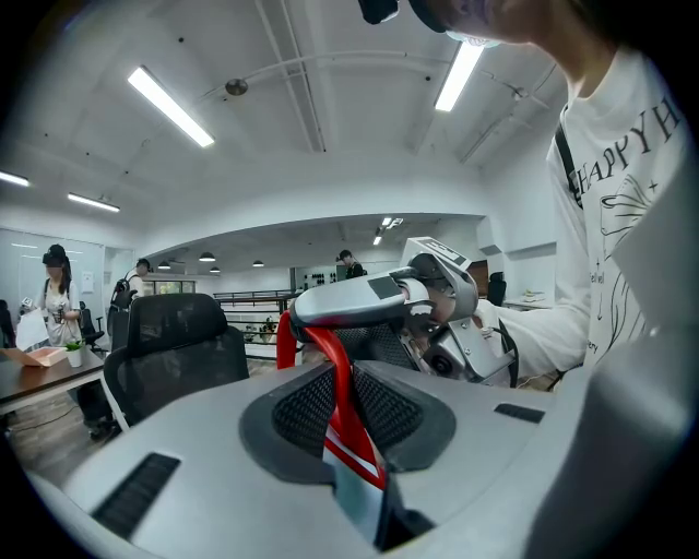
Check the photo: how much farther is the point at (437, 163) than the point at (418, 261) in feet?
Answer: It's 7.0 ft deeper.
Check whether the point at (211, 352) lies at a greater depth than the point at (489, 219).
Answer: no
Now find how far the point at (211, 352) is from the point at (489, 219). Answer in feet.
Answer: I'd say 11.8 ft.
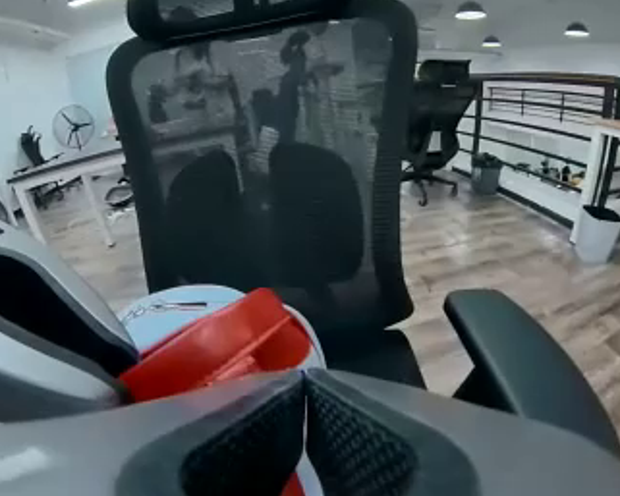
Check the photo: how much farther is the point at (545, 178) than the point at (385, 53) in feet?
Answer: It's 5.2 ft deeper.
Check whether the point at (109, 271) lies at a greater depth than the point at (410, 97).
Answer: yes
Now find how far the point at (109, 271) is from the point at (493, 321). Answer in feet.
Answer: I'd say 6.8 ft.
